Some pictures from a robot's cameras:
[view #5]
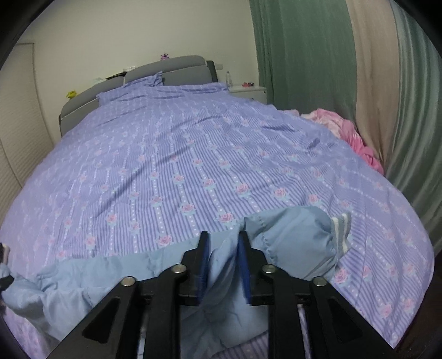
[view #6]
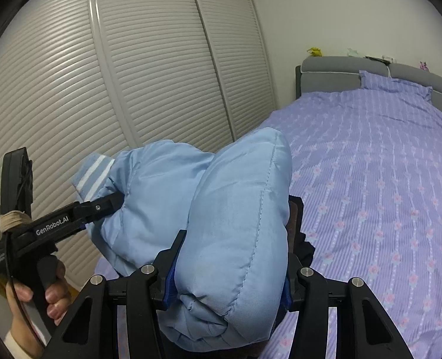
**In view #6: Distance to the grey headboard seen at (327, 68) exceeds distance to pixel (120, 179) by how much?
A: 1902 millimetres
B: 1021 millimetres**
B

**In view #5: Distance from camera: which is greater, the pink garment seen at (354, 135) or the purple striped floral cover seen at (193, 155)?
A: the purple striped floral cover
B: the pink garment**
B

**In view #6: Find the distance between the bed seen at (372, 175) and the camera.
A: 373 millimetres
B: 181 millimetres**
A

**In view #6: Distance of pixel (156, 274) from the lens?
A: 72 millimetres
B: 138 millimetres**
A

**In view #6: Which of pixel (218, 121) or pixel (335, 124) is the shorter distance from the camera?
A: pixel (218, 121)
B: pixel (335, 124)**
B

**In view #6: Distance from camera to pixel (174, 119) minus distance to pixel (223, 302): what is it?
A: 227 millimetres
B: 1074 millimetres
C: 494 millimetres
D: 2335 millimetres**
B

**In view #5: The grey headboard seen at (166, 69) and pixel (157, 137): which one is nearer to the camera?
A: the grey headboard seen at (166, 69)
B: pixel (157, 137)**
B

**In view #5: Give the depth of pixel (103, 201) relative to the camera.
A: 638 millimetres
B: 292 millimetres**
B

